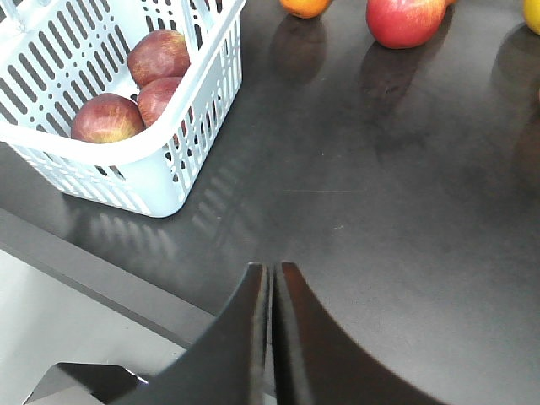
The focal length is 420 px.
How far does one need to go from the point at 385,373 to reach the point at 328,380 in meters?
0.010

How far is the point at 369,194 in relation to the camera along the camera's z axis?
0.408 metres

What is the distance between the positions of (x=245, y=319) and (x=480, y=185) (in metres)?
0.381

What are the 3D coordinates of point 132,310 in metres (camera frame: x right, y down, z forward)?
(-0.104, 0.090, 0.319)

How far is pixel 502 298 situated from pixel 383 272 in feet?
0.306

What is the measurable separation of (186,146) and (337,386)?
0.327 metres

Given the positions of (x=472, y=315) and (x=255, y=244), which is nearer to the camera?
(x=472, y=315)

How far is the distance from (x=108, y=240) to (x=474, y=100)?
41.0 centimetres

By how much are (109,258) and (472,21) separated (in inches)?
20.60

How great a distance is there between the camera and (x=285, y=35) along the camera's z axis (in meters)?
0.557

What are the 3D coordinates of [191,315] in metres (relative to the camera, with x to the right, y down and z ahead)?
(-0.059, 0.092, 0.313)

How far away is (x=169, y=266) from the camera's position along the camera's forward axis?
378 mm

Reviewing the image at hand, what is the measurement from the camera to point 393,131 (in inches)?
17.77

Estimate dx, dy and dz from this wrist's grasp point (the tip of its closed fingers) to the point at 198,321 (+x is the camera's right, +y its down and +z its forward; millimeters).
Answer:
(-53, 66, 191)

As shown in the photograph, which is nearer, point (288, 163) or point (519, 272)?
point (519, 272)

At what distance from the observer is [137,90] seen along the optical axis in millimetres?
520

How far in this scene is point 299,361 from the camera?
0.237 ft

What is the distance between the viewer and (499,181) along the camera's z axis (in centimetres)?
40.8

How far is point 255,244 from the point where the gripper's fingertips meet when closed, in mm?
265

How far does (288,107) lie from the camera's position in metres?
0.480

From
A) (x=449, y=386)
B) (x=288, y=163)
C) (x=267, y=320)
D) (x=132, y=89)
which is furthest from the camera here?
(x=132, y=89)

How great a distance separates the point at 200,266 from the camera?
37.6 centimetres

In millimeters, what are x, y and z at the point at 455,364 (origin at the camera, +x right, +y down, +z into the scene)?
(137, 129, 318)

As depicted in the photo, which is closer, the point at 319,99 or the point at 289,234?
the point at 289,234

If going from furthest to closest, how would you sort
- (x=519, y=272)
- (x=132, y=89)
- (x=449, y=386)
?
(x=132, y=89) → (x=519, y=272) → (x=449, y=386)

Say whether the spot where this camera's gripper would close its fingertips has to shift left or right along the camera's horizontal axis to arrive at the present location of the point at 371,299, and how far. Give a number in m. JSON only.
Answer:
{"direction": "right", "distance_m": 0.082}

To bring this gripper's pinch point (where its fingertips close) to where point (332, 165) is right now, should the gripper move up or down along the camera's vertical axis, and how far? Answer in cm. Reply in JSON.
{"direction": "up", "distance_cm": 5.6}
